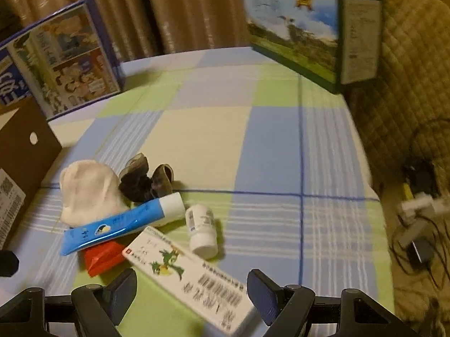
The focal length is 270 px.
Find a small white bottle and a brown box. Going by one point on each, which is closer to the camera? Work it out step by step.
Small white bottle: at (201, 229), depth ≈ 24.1 cm
Brown box: at (3, 167), depth ≈ 30.8 cm
Comparison: 24.1 < 30.8
Closer: small white bottle
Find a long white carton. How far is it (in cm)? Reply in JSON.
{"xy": [192, 279], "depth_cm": 21.0}
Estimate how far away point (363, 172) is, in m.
0.266
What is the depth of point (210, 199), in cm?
29.4
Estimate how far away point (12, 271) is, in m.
0.155
